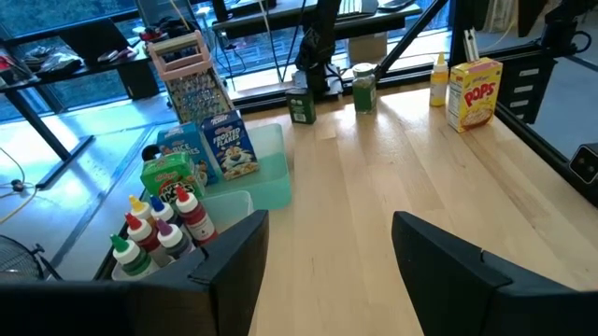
Which side of the white lid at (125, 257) is the yellow box at (474, 75) on in the image, left or right?

Right.

The yellow box at (474, 75) is fixed in place; which horizontal direction should the green box at (171, 171) be shifted to reach it?

Right.

Hey, quick question: would the yellow box at (474, 75) be too wide for the gripper if the fingers open to 200 millimeters? Answer yes or no.

No.

Please state whether the green box at (171, 171) is down or up from the white lid in the image frame.

Up.

Is the yellow box at (474, 75) located up or down from the white lid, as seen in the picture?

Up.

